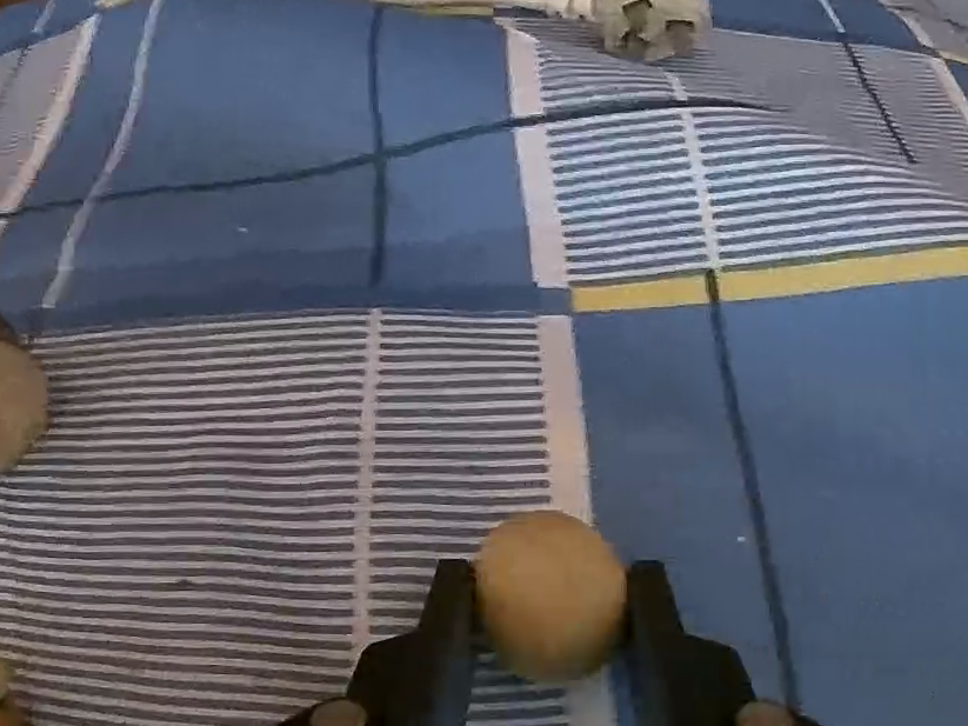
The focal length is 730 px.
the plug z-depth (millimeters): 211
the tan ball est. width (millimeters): 22
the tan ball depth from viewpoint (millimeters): 103
